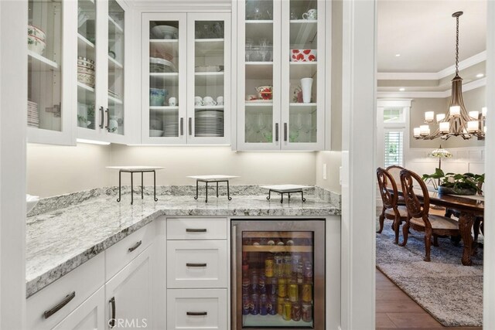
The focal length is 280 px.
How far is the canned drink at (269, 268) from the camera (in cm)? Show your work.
Opposite edges: (269, 257), (269, 277)
Real size ≈ 13.6 cm
Apparent size = 277 - 257 = 20 px
Depth = focal length · real size / apparent size = 280 · 13.6 / 20 = 190.4 cm
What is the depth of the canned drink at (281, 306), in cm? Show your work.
Opposite edges: (281, 297), (279, 314)
Real size ≈ 11.9 cm
Apparent size = √((281 - 279)² + (314 - 297)²) = 17 px
Depth = focal length · real size / apparent size = 280 · 11.9 / 17 = 196.0 cm
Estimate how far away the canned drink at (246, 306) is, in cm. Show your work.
Opposite edges: (246, 295), (246, 314)
Real size ≈ 12.7 cm
Apparent size = 314 - 295 = 19 px
Depth = focal length · real size / apparent size = 280 · 12.7 / 19 = 187.2 cm
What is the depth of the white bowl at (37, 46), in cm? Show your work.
Opposite edges: (27, 40), (45, 48)
Real size ≈ 8.6 cm
Apparent size = √((45 - 27)² + (48 - 40)²) = 20 px
Depth = focal length · real size / apparent size = 280 · 8.6 / 20 = 120.4 cm
